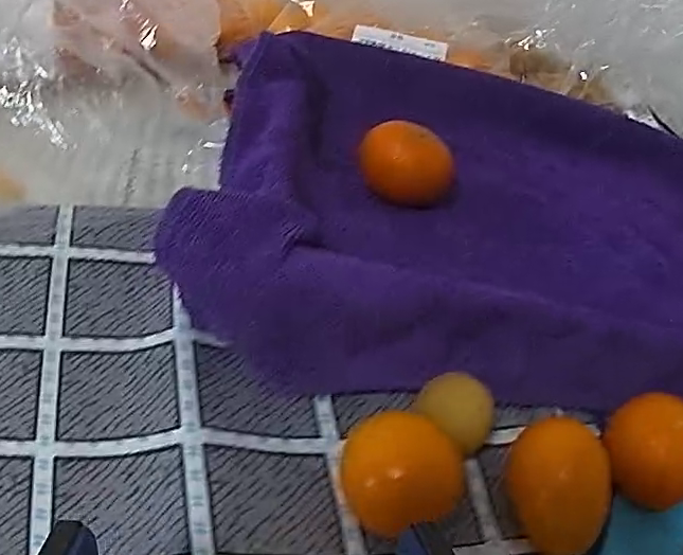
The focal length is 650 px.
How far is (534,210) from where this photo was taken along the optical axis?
1.027 ft

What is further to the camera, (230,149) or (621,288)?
(621,288)

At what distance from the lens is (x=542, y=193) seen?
0.330 metres

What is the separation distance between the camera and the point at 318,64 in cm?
33.9

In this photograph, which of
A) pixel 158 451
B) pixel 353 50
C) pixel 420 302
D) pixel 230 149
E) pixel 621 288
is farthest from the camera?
pixel 353 50

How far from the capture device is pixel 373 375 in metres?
0.199

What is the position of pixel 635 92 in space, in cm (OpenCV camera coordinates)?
(20.3, -13.0, 40.4)

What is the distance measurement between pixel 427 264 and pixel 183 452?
12.7cm

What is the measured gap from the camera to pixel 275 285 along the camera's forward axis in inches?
7.02

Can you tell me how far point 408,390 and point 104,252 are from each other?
115mm

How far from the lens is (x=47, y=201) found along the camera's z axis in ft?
0.803

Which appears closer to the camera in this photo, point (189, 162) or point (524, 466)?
point (524, 466)

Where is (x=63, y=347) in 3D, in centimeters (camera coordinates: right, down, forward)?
(-8.7, 2.1, 18.9)

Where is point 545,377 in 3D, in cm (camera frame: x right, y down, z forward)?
(6.8, 3.1, 20.7)

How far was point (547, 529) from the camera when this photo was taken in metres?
0.165

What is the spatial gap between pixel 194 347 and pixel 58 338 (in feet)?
0.144

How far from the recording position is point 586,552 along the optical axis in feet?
0.549

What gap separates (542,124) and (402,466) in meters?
0.271

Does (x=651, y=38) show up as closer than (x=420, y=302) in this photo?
No

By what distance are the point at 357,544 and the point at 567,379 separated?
0.303ft

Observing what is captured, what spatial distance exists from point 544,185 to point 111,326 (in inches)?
9.38

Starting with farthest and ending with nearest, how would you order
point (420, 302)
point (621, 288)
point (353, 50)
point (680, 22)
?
point (680, 22) > point (353, 50) > point (621, 288) > point (420, 302)

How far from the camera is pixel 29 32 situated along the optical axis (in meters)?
0.266
